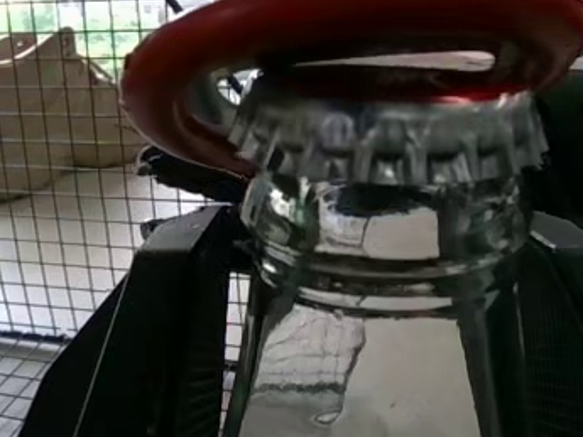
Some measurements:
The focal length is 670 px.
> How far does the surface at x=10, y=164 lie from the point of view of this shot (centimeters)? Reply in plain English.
The surface at x=10, y=164 has a depth from the camera of 53.6cm.
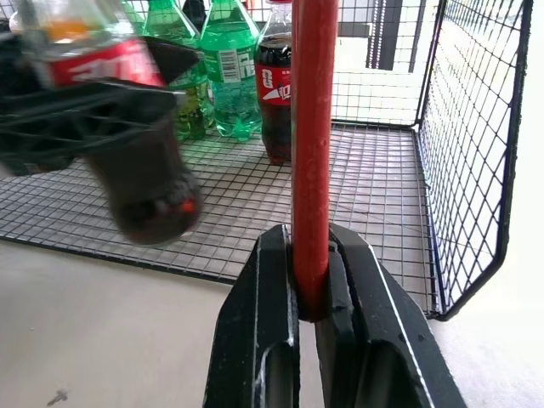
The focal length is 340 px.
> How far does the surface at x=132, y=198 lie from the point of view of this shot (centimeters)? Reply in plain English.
The surface at x=132, y=198 has a depth from the camera of 16.5cm.
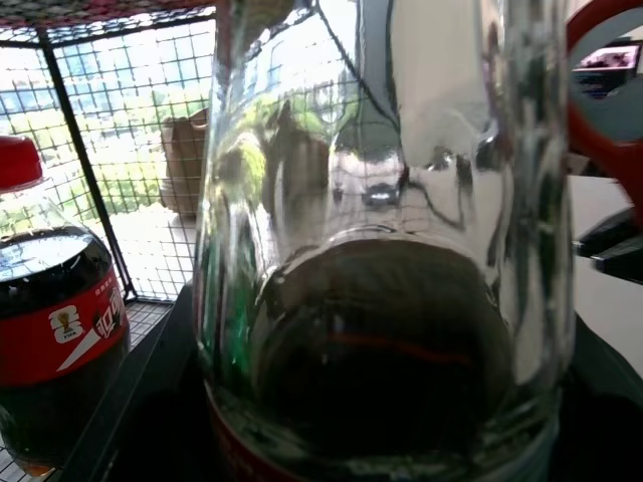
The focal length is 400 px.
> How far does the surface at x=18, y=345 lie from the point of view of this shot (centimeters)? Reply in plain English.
The surface at x=18, y=345 has a depth from the camera of 14.2cm.
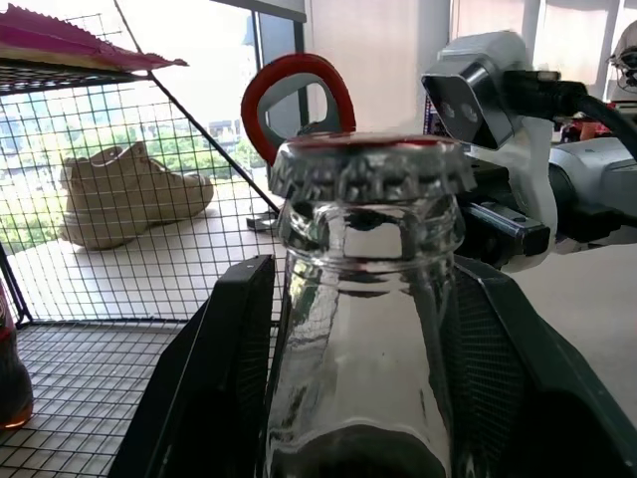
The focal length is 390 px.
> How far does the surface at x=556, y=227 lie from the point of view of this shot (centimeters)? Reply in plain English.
The surface at x=556, y=227 has a depth from the camera of 19.3cm.
